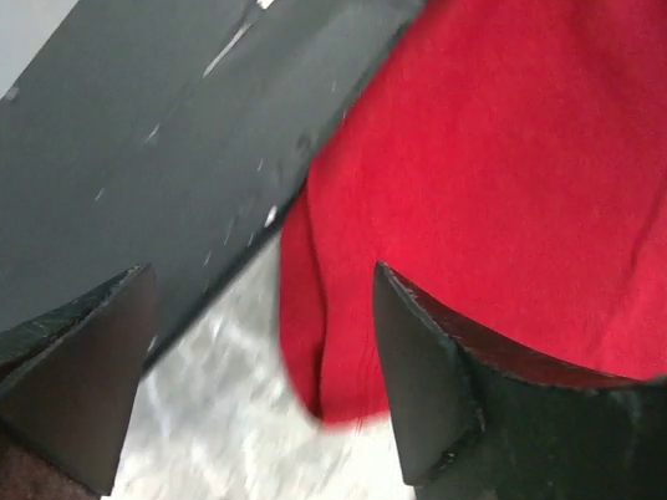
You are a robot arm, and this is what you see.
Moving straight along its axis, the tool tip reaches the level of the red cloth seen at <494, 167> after 2.6 in.
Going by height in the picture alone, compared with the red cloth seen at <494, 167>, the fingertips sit lower.
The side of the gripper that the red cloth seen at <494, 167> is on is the right.
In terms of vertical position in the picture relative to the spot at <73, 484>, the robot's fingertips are further up.
